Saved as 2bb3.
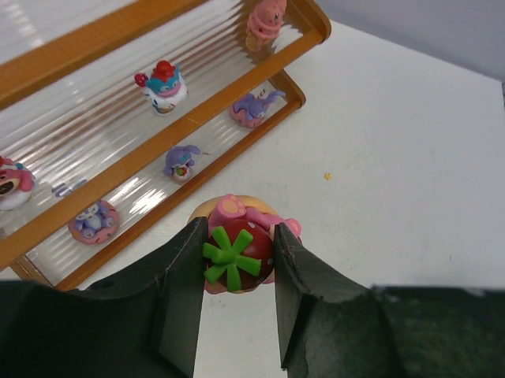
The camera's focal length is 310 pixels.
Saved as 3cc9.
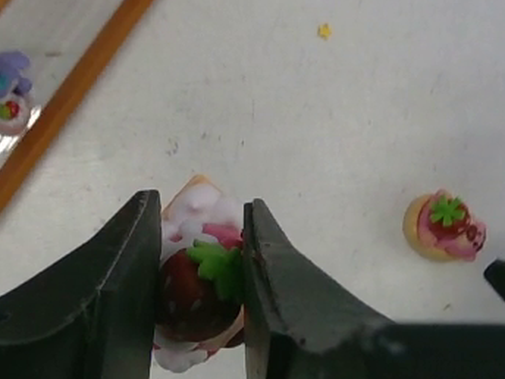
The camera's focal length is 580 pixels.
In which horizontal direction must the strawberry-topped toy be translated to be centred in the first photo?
right
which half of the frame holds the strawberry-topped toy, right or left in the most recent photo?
right
